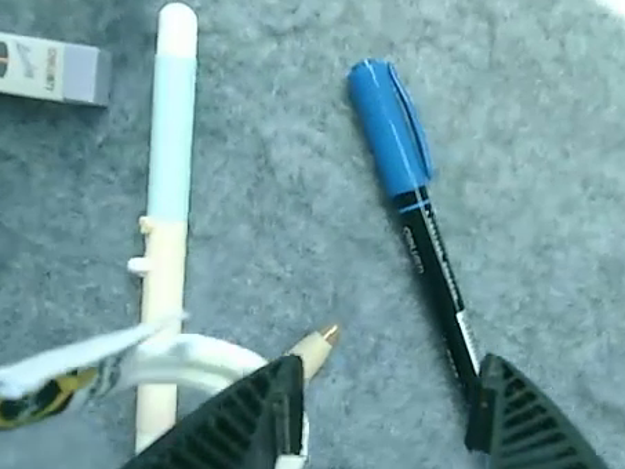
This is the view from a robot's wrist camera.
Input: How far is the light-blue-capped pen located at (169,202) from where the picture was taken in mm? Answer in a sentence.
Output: Its depth is about 187 millimetres.
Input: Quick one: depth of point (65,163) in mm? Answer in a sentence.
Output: The depth is 196 millimetres.
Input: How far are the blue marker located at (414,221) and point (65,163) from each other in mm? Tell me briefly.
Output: Straight line: 108 millimetres.
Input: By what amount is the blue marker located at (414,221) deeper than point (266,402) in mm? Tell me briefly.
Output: Roughly 77 millimetres farther from the camera.
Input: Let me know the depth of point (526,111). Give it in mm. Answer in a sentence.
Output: It's about 197 millimetres away.
